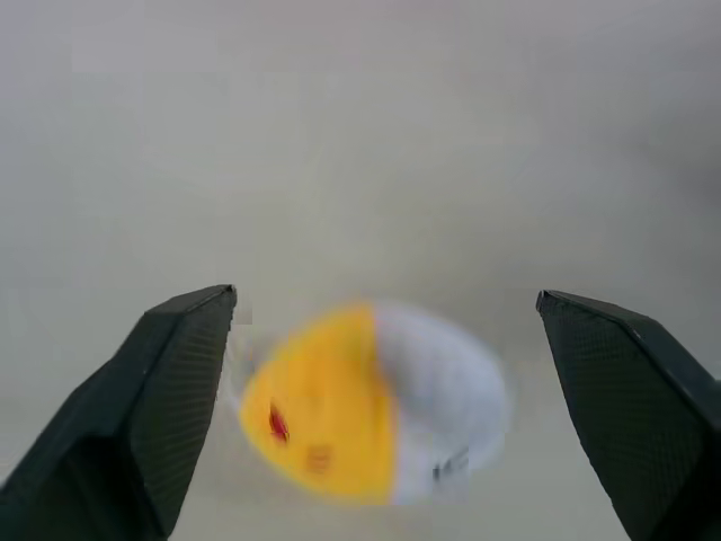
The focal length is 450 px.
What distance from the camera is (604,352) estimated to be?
78mm

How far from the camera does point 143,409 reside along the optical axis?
60mm

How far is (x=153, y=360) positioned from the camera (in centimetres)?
6.4

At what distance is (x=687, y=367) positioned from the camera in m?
0.06

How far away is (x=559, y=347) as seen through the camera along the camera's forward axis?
96 mm

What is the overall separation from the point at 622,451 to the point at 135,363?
7.7 cm

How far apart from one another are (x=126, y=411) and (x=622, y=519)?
0.08m

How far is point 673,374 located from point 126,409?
76 mm

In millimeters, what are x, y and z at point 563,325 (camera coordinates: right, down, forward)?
(43, 11, 95)

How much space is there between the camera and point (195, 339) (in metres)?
0.08

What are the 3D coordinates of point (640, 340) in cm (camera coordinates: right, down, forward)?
(4.4, 1.1, 7.0)

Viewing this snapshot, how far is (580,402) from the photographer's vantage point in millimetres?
85

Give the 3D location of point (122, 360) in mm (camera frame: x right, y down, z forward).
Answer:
(-35, 13, 65)

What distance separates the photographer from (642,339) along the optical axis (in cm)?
7.0

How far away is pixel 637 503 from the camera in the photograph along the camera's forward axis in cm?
6.8
